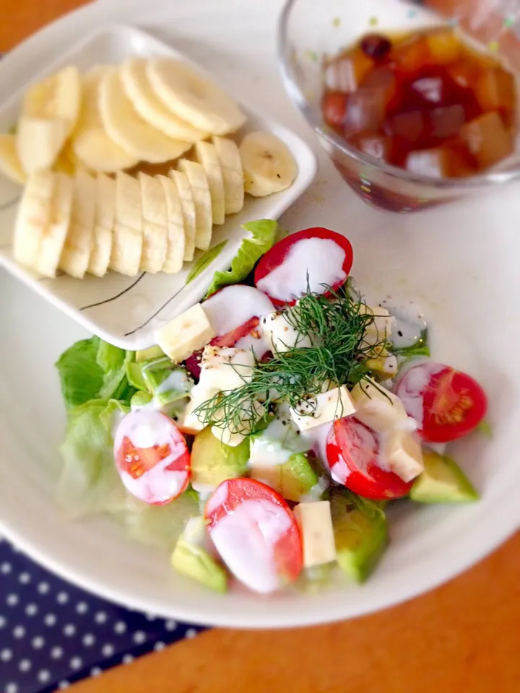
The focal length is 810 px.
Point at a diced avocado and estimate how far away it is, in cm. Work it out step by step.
Pixel: (357, 534)
Opposite edges: (351, 493), (364, 581)
Size in the image = √((364 − 351)² + (581 − 493)²) = 89 px
Actual size ≈ 2.4 cm
Distance from the camera = focal length × actual size / size in the image = 810 × 2.4 / 89 = 21.8 cm
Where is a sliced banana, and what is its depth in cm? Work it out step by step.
Pixel: (48, 118)
Opposite edges: (26, 172), (70, 66)
Size in the image = √((70 − 26)² + (172 − 66)²) = 115 px
Actual size ≈ 3.5 cm
Distance from the camera = focal length × actual size / size in the image = 810 × 3.5 / 115 = 24.7 cm
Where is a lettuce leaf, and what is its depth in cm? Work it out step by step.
Pixel: (89, 464)
Opposite edges: (87, 402), (91, 513)
Size in the image = √((91 − 87)² + (513 − 402)²) = 111 px
Actual size ≈ 3.2 cm
Distance from the camera = focal length × actual size / size in the image = 810 × 3.2 / 111 = 23.4 cm
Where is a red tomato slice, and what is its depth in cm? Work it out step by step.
Pixel: (255, 533)
Opposite edges: (224, 481), (284, 584)
Size in the image = √((284 − 224)² + (584 − 481)²) = 119 px
Actual size ≈ 3.1 cm
Distance from the camera = focal length × actual size / size in the image = 810 × 3.1 / 119 = 21.1 cm
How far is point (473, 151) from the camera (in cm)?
25.0
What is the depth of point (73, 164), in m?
0.248
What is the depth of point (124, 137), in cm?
24.4
